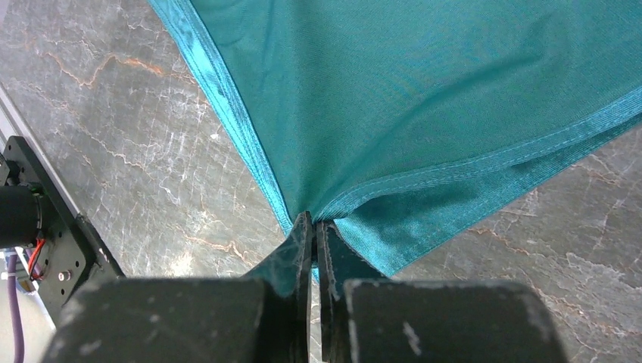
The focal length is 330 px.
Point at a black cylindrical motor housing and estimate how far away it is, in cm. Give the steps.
Position in the image: (19, 202)
Endpoints: (20, 186), (20, 245)
Size in the image = 245 − 186 = 59 px
Physical size ≈ 5.8 cm
Distance = focal length × physical size ÷ size in the image = 330 × 5.8 ÷ 59 = 32.4 cm
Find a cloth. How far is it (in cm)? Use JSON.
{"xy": [406, 107], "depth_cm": 17.2}
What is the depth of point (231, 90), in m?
0.228
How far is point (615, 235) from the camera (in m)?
0.137
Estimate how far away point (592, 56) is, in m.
0.139
